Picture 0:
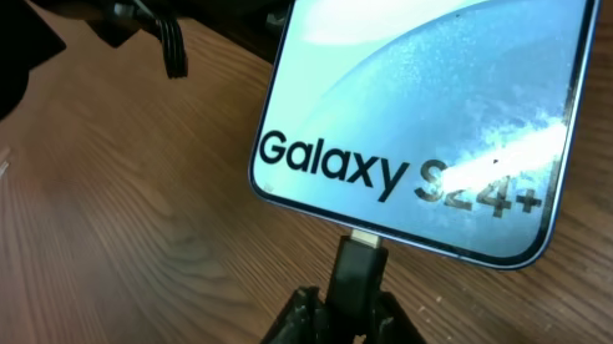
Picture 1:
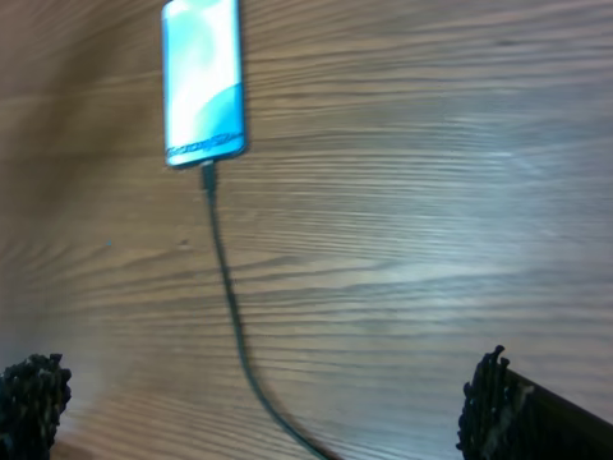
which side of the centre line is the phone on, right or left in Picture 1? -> Left.
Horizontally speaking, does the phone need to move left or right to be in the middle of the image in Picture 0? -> Left.
